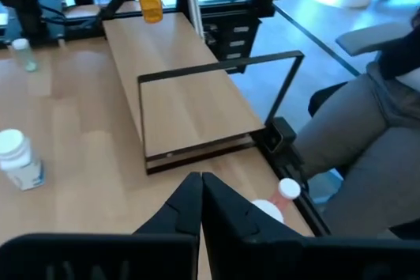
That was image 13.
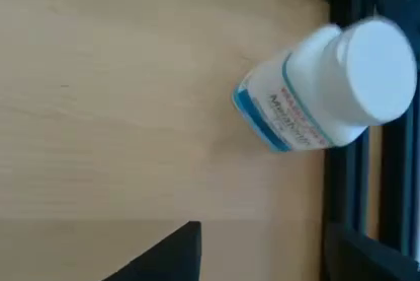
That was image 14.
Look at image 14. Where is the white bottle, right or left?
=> Right
